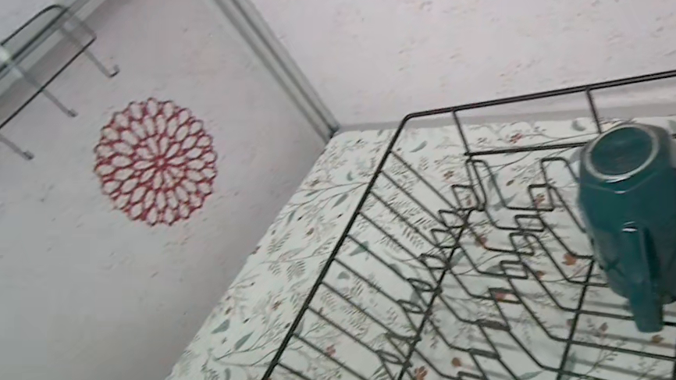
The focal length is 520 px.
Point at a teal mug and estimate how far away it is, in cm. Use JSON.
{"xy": [637, 189], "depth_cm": 34.1}
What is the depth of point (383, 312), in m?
0.588
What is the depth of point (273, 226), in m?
0.820
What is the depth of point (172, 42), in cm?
74.4
